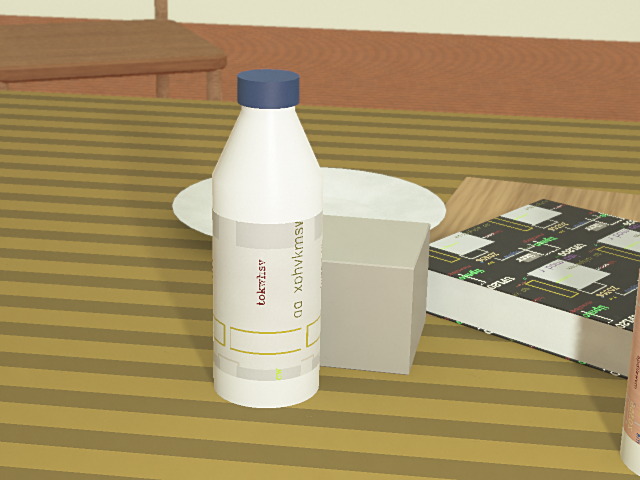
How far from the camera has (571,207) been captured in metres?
0.868

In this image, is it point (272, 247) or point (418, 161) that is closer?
point (272, 247)

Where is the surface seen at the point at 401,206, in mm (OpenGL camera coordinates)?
(59, 24, -926)

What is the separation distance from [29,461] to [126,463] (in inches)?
1.75

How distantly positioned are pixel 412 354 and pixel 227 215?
141 mm

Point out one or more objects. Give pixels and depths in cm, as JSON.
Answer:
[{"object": "bottle", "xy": [267, 249], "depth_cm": 61.4}]

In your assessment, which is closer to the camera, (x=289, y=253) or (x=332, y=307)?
(x=289, y=253)

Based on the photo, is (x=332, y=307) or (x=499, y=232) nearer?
(x=332, y=307)

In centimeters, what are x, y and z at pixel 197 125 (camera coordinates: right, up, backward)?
(-11.4, 10.6, -118.6)

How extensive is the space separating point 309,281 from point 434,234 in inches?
11.08

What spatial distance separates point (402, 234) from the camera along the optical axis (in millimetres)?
711

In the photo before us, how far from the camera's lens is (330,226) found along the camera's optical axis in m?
0.722

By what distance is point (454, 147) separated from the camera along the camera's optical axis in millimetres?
1129

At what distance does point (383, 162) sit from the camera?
3.537ft

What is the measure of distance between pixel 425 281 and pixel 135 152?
17.06 inches

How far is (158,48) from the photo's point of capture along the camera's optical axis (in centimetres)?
235.0

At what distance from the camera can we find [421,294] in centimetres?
71.4

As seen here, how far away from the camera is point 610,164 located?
1086 millimetres
